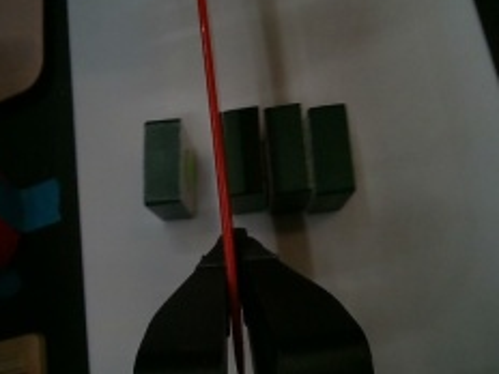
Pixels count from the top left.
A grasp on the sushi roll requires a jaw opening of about 19 millimetres.
